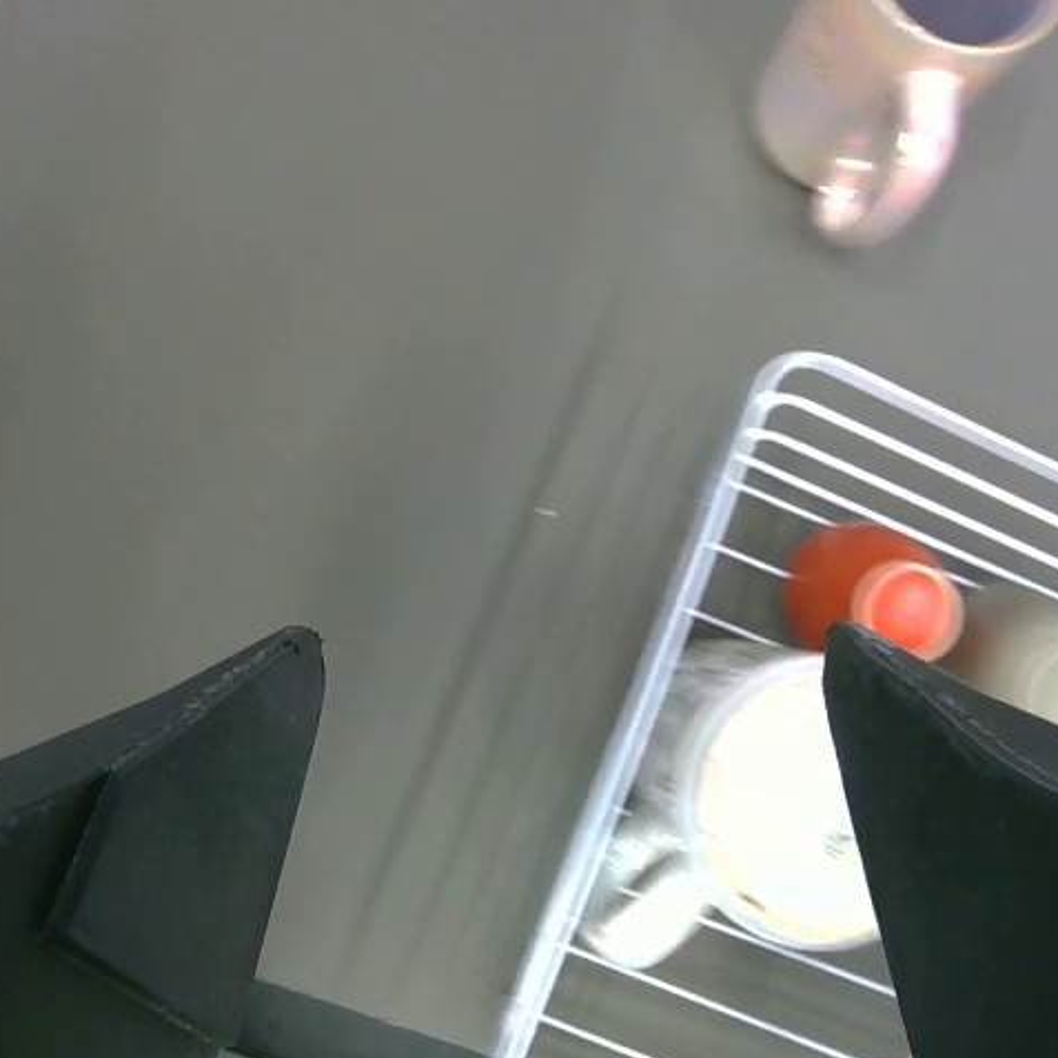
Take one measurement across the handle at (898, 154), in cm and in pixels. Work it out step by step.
True span ≈ 8.2 cm
Opposite edges: (832, 238), (959, 79)
Span in pixels = √((959 - 832)² + (238 - 79)²) = 203 px
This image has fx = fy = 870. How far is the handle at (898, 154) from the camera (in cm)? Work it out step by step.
Depth = focal length × true span / span in pixels = 870 × 8.2 / 203 = 35.1 cm
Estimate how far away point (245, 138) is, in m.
0.393
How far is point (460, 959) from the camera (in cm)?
36.5
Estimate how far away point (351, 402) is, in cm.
38.5
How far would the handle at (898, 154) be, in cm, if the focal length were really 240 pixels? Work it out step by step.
Depth = focal length × true span / span in pixels = 240 × 8.2 / 203 = 9.7 cm
